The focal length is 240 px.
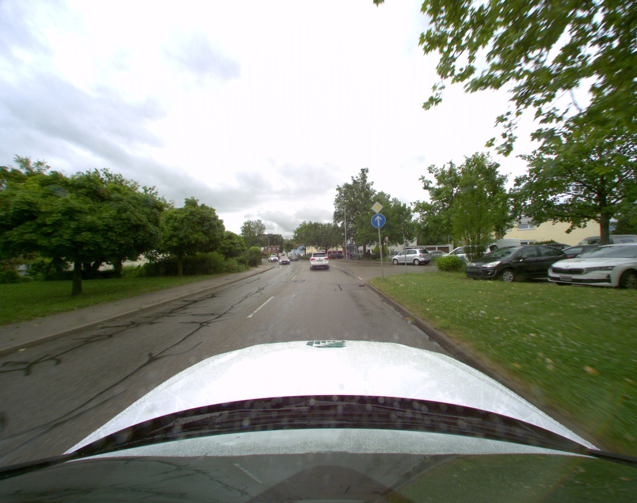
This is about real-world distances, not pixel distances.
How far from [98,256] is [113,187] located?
2.78 m

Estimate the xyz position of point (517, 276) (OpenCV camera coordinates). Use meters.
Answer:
(7.57, 1.04, 9.29)

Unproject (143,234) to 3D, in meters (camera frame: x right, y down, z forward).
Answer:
(-7.31, -0.63, 9.69)

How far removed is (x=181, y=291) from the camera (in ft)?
35.6

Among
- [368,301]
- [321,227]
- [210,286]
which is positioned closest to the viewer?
[368,301]

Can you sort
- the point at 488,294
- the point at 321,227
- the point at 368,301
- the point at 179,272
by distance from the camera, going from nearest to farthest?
the point at 488,294
the point at 368,301
the point at 179,272
the point at 321,227

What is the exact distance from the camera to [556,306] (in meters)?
4.39

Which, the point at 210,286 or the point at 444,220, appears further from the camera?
the point at 444,220

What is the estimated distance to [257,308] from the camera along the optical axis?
6.85 meters

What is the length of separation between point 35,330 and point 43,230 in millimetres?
4370

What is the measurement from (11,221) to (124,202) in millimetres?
2922

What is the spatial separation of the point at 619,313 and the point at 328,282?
31.1 ft

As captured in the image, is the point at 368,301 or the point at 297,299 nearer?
the point at 368,301

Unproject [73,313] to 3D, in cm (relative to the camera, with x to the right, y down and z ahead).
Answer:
(-722, 179, 688)

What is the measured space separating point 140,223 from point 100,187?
1.75 metres

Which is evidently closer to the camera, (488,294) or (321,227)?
(488,294)

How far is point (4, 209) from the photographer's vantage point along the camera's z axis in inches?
299

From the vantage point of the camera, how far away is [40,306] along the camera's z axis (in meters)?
7.12

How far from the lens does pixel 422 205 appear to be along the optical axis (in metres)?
26.4

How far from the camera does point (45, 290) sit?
10467 millimetres

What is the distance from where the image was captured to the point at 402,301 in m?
6.31

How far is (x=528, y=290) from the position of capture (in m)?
6.12

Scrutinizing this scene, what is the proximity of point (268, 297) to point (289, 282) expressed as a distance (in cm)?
420
